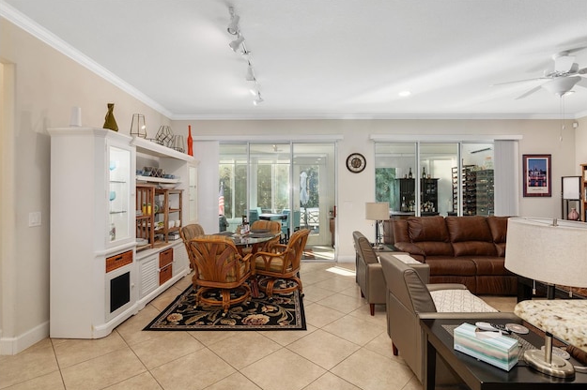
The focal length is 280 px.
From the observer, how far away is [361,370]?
218cm

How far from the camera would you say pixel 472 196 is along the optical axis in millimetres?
5561

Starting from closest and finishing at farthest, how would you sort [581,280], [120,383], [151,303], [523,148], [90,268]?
[581,280], [120,383], [90,268], [151,303], [523,148]

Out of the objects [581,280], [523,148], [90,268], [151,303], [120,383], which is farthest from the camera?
[523,148]

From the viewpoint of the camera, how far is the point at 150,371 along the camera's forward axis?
2.16 m

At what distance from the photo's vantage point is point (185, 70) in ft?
11.3

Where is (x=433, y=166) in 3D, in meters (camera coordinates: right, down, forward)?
(2.76, -0.57, 5.62)

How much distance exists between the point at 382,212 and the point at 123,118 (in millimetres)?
3848

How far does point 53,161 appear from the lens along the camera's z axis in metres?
2.62

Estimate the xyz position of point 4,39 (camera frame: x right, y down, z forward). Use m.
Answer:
(-2.37, -1.27, 2.32)

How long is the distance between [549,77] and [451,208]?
2.92m

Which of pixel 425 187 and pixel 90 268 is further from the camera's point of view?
pixel 425 187

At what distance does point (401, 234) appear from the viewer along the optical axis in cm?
429

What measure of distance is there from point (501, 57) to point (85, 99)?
15.1ft

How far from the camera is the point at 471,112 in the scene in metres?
5.33

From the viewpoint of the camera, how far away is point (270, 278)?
12.8 feet

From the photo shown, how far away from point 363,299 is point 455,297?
1.42 meters

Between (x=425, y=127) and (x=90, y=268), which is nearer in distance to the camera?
(x=90, y=268)

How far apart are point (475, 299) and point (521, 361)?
1.07 meters

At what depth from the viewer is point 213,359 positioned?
7.64 feet

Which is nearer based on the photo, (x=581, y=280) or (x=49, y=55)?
(x=581, y=280)

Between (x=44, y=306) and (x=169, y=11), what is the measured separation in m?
2.87

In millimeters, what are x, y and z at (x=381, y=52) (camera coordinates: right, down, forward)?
(932, -1514, 3010)
